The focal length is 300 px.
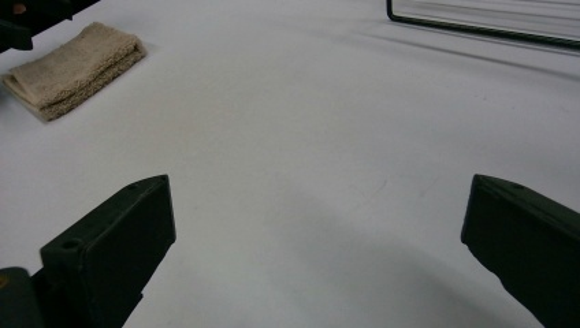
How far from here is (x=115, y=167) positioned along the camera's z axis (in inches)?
8.67

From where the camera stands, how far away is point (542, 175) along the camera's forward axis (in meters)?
0.135

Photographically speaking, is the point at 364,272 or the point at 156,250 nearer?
the point at 156,250

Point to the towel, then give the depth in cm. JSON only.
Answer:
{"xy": [73, 67], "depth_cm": 31.8}

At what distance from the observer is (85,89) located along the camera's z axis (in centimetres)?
29.9

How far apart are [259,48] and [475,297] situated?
0.247 metres

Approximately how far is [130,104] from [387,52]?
22.7 centimetres

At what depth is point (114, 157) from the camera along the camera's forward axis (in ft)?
0.748

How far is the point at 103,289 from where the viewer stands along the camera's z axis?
6.1 centimetres

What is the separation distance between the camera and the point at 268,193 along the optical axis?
169 mm

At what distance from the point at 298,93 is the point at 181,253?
13.3 cm

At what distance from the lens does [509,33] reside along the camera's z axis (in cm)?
19.7

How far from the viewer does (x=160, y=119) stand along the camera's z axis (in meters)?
0.244

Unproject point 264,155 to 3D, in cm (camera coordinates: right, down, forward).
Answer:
(-1.6, -0.5, 18.9)

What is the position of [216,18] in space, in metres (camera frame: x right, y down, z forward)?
(-0.084, -0.168, 0.343)

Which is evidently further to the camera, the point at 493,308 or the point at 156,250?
the point at 493,308

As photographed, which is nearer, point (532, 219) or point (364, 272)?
point (532, 219)
